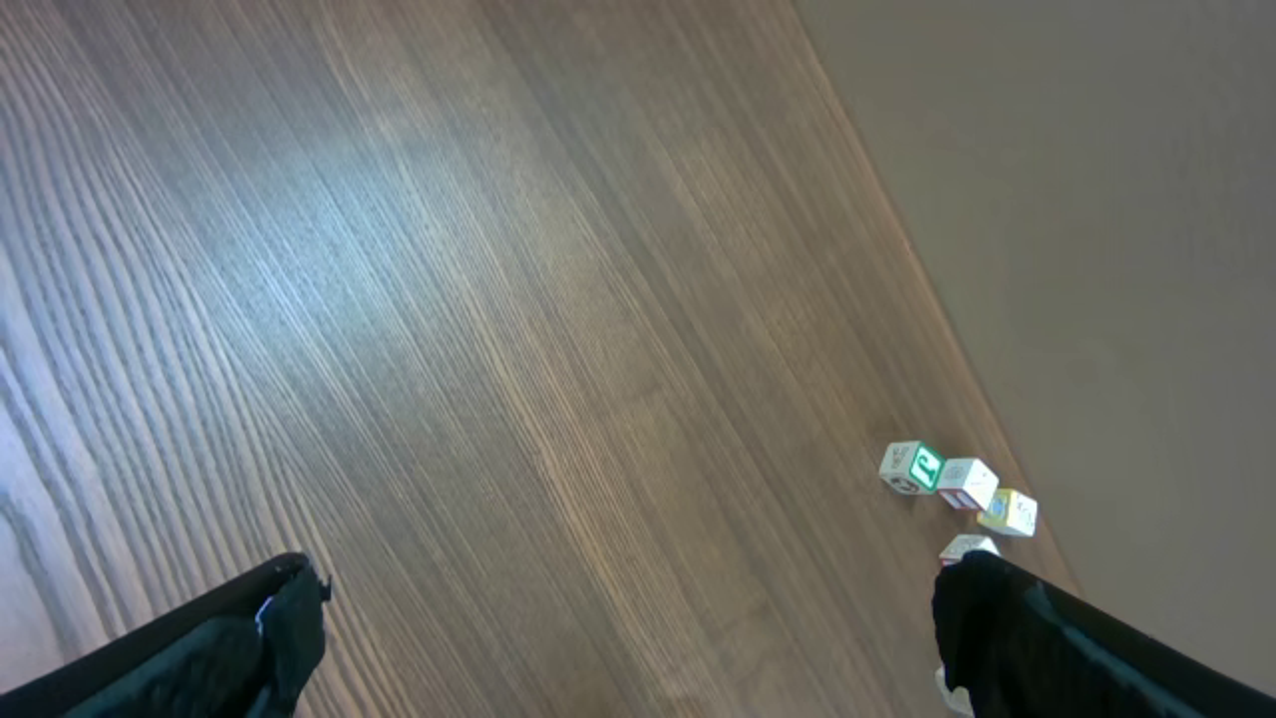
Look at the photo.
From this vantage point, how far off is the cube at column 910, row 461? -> about 48.8cm
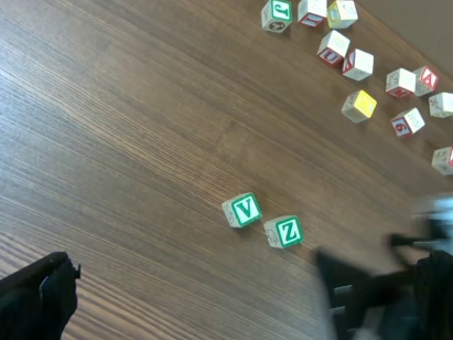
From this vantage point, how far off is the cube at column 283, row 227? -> about 40.5cm
